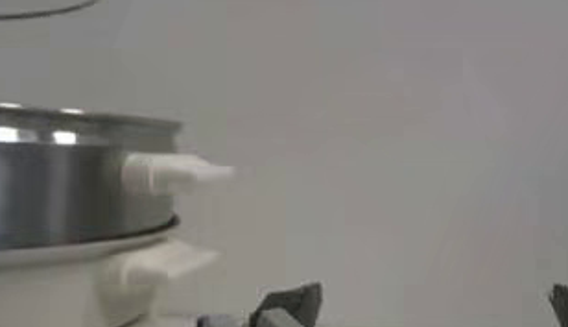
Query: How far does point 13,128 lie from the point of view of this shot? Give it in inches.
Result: About 13.3in.
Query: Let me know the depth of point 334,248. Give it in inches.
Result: About 28.2in.
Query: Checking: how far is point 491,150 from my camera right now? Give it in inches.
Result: About 26.7in.
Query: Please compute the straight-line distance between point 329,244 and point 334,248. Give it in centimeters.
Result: About 0.8cm.
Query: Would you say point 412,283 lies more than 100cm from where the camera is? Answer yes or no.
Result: No.
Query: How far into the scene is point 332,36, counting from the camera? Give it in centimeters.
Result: About 70.6cm.
